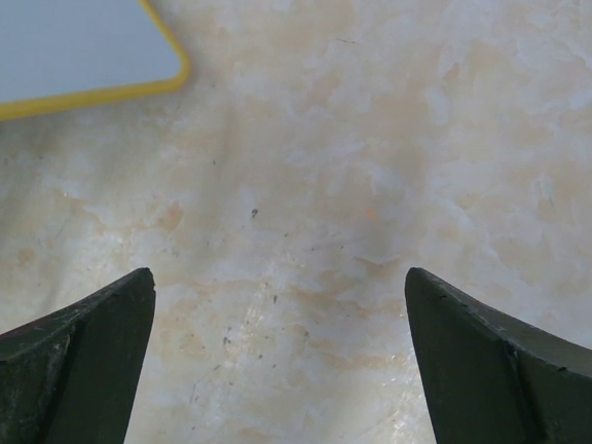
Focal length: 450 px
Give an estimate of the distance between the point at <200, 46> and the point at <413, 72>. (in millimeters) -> 147 mm
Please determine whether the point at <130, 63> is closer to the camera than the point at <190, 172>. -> yes
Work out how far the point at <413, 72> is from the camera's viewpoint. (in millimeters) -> 286 mm
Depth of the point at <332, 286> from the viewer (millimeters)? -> 278 mm
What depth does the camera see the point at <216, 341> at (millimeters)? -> 284 mm
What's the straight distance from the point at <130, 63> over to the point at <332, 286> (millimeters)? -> 176 mm
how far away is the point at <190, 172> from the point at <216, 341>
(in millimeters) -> 113 mm
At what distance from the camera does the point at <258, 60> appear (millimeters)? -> 302 mm
